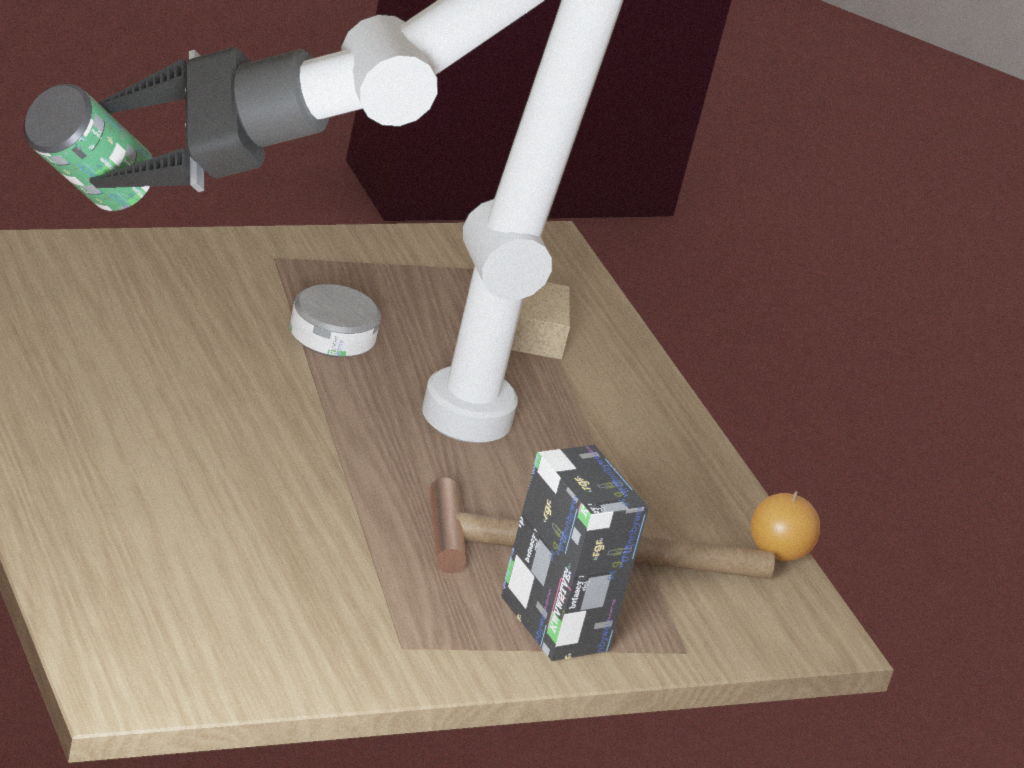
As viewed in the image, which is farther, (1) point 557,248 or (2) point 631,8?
(2) point 631,8

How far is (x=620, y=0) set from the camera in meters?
2.798

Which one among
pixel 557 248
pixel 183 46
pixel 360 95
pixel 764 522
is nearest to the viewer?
pixel 360 95

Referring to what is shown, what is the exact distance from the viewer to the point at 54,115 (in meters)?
2.715

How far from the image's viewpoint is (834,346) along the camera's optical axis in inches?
186.14

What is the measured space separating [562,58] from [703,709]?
1.307m

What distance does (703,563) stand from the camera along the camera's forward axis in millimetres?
2891

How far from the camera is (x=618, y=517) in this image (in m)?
2.681

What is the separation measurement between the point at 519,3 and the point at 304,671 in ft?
1.936

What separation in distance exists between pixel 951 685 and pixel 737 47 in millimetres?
1760

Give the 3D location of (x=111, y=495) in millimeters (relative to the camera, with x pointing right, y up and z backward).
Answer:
(-353, -98, -2819)

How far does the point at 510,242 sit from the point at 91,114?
0.413 metres

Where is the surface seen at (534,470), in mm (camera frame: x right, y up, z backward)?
(19, -74, -2735)

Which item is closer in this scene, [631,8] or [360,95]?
[360,95]

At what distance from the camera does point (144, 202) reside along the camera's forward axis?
4.664 metres

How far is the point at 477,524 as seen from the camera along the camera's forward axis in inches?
112.37

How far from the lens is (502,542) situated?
112.68 inches

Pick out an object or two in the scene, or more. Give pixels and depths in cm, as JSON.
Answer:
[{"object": "can", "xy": [335, 320], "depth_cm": 307.2}]
